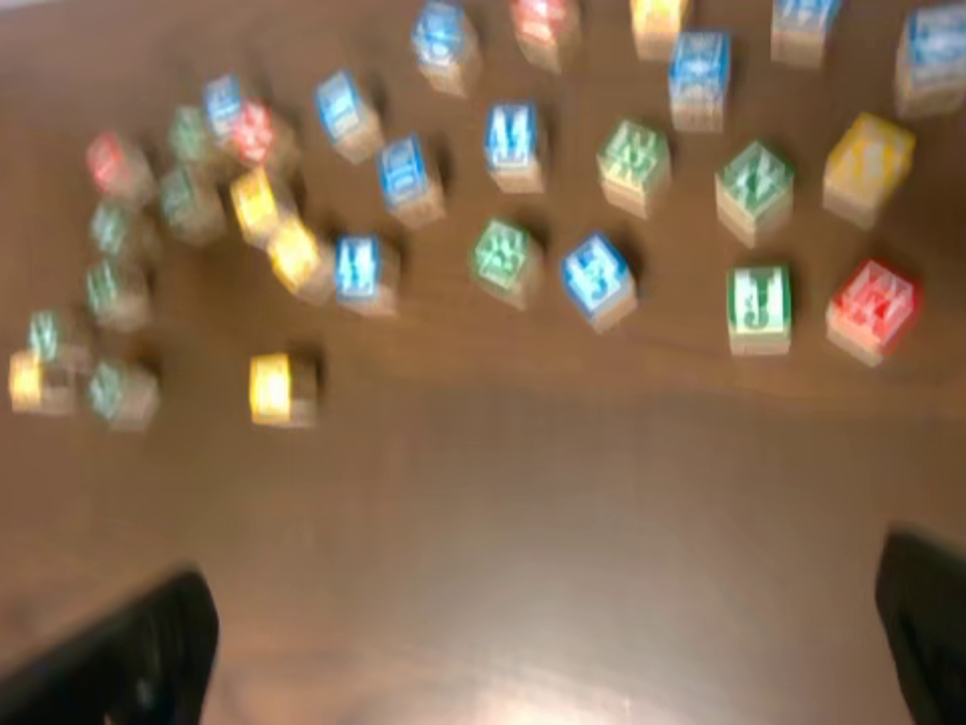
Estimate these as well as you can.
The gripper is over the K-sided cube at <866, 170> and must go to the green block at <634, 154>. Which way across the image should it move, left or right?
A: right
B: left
B

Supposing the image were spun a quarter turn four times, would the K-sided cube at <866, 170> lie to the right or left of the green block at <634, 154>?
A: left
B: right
B

